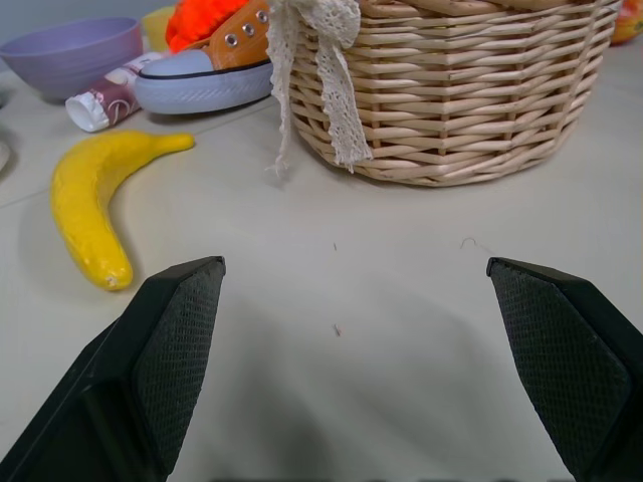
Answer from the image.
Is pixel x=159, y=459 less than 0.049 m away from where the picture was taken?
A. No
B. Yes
A
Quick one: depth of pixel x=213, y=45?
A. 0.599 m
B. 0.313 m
B
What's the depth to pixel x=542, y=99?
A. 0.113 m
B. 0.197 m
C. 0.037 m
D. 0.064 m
B
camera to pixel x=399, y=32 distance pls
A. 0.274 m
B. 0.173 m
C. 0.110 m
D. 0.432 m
B
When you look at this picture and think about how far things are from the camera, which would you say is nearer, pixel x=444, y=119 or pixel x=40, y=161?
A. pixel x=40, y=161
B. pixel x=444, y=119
B
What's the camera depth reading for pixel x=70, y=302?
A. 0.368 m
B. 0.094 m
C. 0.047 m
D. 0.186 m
D
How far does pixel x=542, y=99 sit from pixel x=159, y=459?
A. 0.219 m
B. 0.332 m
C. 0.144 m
A
